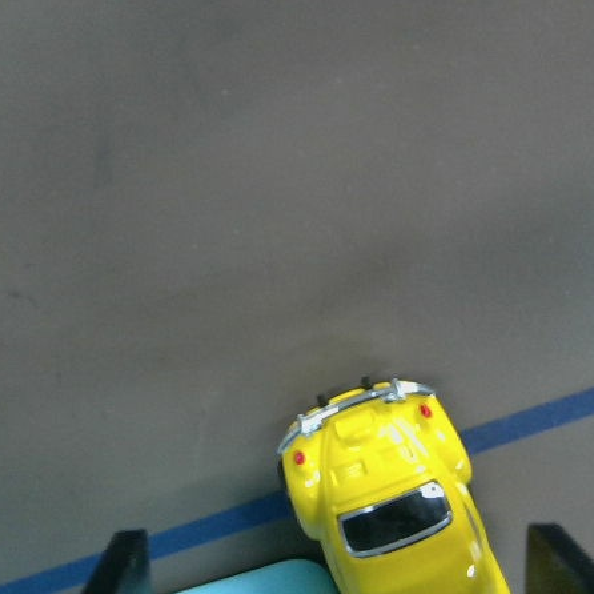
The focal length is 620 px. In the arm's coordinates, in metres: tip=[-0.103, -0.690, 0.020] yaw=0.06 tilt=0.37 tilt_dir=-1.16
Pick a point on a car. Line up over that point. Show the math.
Car: at (374, 464)
Where the gripper would land: (334, 544)
Error right in the picture ≈ 0.009 m
Error up in the picture ≈ 0.027 m
Picture right, in the arm's axes = (cos(yaw), sin(yaw)) = (cos(0.06), sin(0.06)) = (0.998, 0.060)
Picture up, in the arm's axes = (-sin(yaw), cos(yaw)) = (-0.060, 0.998)
Move = error right × picture right + error up × picture up = 0.009 × (0.998, 0.060) + 0.027 × (-0.060, 0.998) = (0.007, 0.027) m
Goal = tip + move = (-0.103, -0.690) + (0.007, 0.027) = (-0.096, -0.663) m
Length of the move = √(0.007² + 0.027²) = 0.028 m
Lined up before the move (within 0.02 m)? 0.028 ≥ 0.02, so no
